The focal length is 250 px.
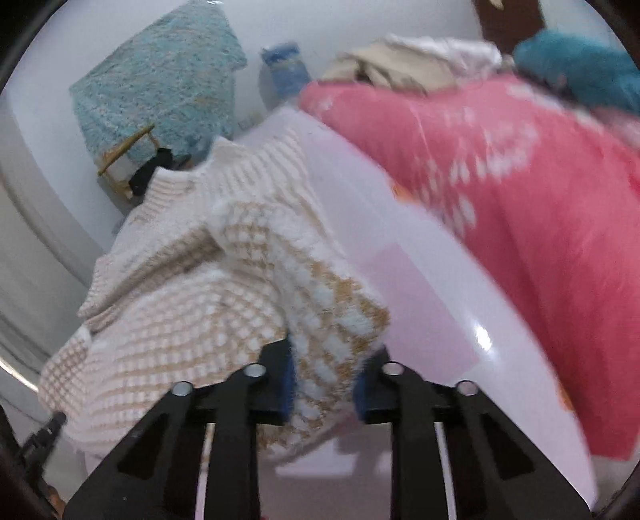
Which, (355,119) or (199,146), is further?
(199,146)

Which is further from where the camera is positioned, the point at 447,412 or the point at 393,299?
the point at 393,299

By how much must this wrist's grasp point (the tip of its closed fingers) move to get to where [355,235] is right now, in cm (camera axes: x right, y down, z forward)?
(2.5, -6.0, 6.4)

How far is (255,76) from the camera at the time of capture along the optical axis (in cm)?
121.8

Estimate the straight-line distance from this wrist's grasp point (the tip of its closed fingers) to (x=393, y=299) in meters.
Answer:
0.050

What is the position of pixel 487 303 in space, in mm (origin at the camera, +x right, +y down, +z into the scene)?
(101, 24, 122)

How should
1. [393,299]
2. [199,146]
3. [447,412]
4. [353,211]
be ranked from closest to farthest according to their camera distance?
[447,412] < [393,299] < [353,211] < [199,146]

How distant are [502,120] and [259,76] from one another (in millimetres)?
1633

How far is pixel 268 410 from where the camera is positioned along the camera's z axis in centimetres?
6.3

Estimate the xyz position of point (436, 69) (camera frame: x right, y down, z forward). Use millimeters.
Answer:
(192, -327, 278)

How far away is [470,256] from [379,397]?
0.405ft

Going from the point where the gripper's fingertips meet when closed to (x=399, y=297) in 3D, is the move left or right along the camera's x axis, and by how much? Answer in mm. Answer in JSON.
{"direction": "right", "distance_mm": 48}

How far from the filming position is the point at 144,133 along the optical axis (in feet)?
3.514

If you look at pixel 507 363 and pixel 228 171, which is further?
pixel 228 171

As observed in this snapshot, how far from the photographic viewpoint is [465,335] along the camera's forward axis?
0.387 feet

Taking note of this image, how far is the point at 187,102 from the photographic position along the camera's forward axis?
124.0 centimetres

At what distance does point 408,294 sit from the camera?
0.485ft

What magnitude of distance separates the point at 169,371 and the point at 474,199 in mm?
266

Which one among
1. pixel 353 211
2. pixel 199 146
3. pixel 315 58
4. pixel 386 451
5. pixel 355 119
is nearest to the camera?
pixel 386 451

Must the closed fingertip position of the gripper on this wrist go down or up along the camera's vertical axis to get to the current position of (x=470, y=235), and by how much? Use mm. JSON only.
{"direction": "up", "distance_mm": 56}

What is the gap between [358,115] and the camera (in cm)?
30.5

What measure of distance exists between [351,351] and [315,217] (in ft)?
0.463

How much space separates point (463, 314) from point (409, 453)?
0.342ft

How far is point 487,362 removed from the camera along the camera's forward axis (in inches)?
4.05

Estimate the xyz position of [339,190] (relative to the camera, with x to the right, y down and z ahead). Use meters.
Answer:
(0.018, -0.074, 0.236)

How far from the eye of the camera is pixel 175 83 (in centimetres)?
111.0

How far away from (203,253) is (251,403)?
0.675ft
